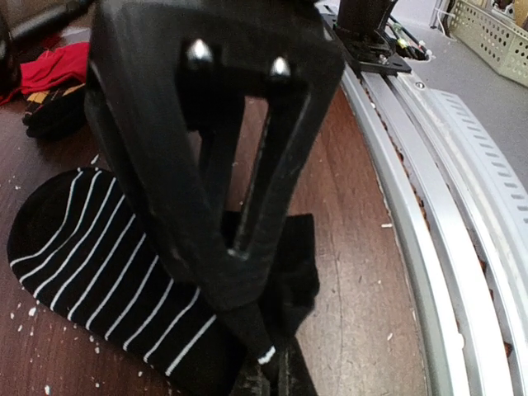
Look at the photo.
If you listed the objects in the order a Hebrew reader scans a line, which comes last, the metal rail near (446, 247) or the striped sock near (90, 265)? the striped sock
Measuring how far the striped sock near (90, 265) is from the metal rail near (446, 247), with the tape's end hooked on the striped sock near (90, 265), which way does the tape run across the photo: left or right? right
